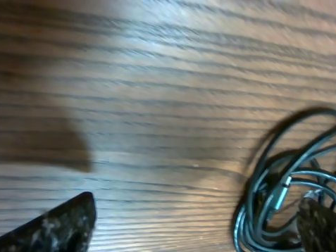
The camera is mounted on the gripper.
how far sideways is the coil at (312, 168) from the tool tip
Looks like 8.1 cm right.
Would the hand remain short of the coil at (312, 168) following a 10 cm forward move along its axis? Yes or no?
no
